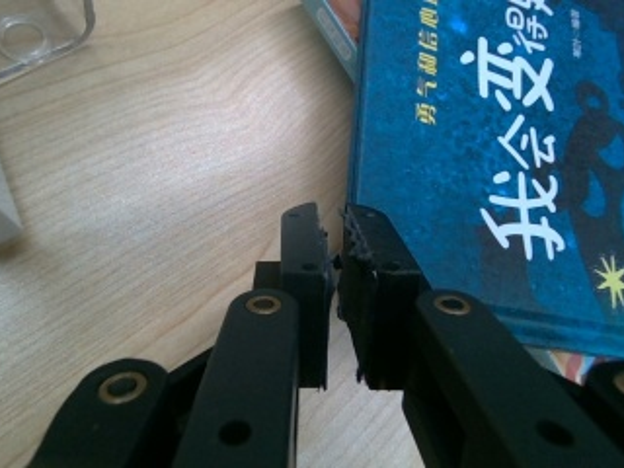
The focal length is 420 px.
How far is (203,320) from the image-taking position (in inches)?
4.98

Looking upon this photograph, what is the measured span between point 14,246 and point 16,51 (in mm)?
60

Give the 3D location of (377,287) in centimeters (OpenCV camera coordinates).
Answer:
(1.2, 1.0, 7.9)

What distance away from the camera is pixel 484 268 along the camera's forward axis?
0.436ft

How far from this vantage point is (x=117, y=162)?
126mm

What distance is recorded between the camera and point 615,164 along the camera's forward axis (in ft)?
0.543

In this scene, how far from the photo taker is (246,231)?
0.137 metres

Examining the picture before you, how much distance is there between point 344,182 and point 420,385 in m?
0.090

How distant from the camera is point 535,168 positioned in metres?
0.150

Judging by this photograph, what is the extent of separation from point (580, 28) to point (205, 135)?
0.156 metres

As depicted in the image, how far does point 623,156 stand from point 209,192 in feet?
0.514

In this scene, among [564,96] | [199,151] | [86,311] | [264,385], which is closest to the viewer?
[264,385]

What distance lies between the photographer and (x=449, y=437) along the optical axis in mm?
68

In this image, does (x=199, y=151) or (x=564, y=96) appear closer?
(x=199, y=151)

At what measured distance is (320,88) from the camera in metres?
0.159

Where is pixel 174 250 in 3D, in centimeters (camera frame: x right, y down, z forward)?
(-4.2, 0.5, 12.8)

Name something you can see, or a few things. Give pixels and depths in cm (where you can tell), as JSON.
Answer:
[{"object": "blue picture book", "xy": [537, 147], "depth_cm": 15.2}, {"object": "clear acrylic book holder", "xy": [30, 38]}]

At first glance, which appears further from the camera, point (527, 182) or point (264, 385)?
point (527, 182)
